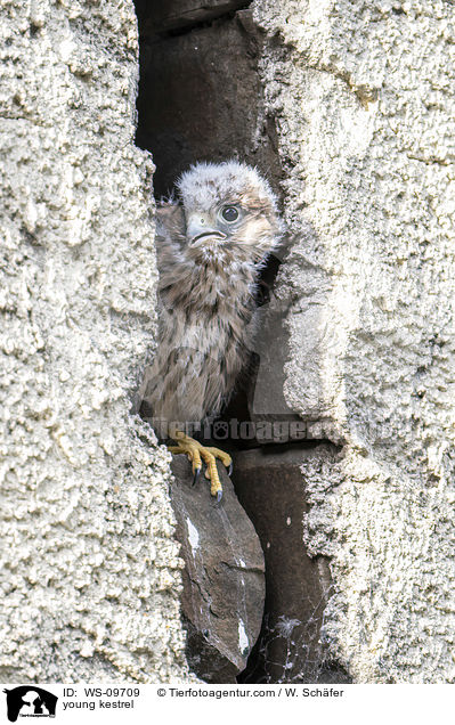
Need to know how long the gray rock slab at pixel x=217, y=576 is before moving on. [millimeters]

I'd put the gray rock slab at pixel x=217, y=576 at 134 millimeters.

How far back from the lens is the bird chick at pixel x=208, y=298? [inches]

Maybe 35.3 inches.

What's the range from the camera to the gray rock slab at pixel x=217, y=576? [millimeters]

It's roughly 798 millimeters from the lens.

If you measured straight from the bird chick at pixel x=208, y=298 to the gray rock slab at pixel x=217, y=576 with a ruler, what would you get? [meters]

approx 0.194 meters

